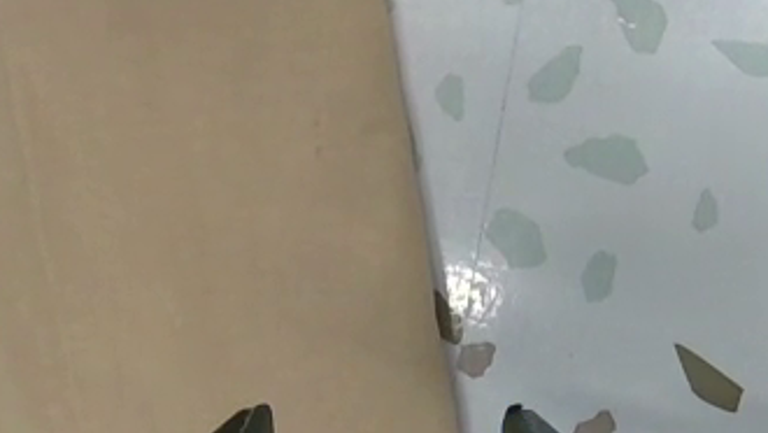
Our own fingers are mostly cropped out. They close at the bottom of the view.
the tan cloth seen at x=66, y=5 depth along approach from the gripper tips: 5 inches
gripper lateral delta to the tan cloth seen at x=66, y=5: 3 inches to the left
